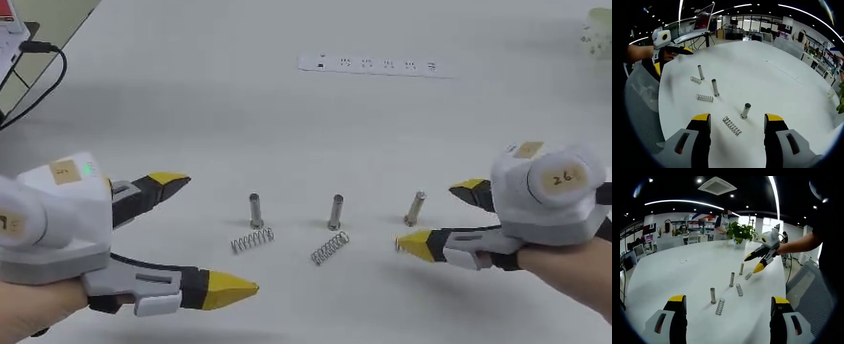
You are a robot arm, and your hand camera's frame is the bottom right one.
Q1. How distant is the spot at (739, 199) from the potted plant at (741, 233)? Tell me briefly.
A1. About 384.2 cm.

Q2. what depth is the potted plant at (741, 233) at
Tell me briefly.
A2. The potted plant at (741, 233) sits about 80.9 cm away.

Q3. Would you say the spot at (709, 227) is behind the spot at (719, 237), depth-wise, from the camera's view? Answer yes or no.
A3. Yes.

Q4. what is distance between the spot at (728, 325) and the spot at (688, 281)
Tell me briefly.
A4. 22.5 cm

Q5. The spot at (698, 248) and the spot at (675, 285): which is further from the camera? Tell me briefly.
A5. Farther: the spot at (698, 248)

